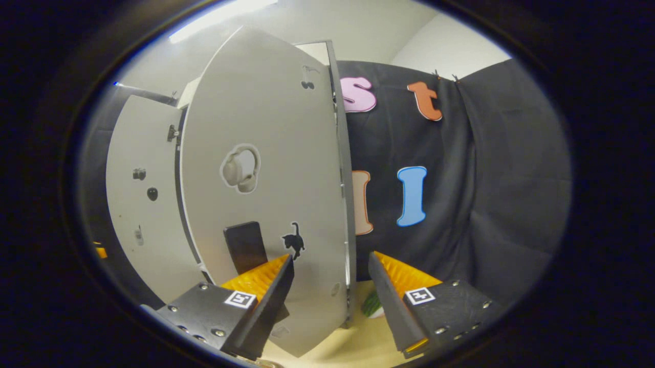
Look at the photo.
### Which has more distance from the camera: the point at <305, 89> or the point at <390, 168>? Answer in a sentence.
In this photo, of the point at <390, 168> and the point at <305, 89>, the more distant one is the point at <390, 168>.

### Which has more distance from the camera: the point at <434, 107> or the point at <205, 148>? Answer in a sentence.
In this photo, of the point at <205, 148> and the point at <434, 107>, the more distant one is the point at <434, 107>.

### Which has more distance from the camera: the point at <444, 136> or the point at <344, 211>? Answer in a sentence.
In this photo, of the point at <344, 211> and the point at <444, 136>, the more distant one is the point at <444, 136>.

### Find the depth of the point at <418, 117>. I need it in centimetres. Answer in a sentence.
The point at <418, 117> lies at roughly 64.1 cm from the camera.

